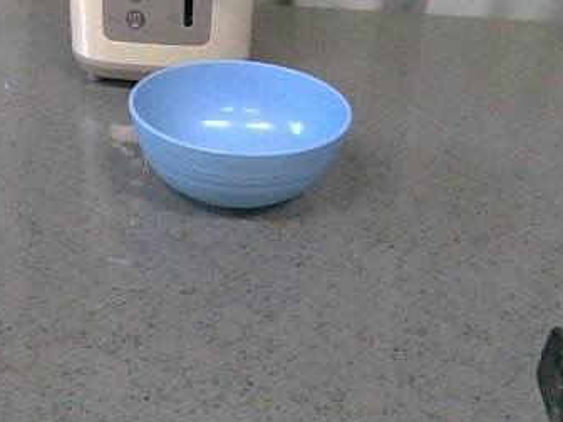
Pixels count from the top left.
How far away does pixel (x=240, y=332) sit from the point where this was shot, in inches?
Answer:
roughly 12.4 inches
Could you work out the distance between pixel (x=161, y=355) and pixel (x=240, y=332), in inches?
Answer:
roughly 1.6 inches
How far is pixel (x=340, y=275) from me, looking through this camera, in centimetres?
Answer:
roughly 36.2 centimetres
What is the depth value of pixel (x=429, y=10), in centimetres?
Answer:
roughly 81.7 centimetres
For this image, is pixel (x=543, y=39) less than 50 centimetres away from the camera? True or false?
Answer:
false
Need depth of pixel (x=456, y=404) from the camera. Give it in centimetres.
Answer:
roughly 29.4 centimetres
